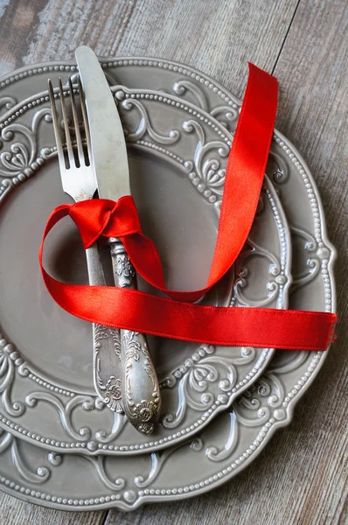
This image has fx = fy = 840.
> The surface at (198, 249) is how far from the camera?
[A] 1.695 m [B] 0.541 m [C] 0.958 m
[B]
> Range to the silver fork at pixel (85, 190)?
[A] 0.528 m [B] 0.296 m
[A]
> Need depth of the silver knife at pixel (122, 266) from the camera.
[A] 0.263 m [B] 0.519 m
[B]
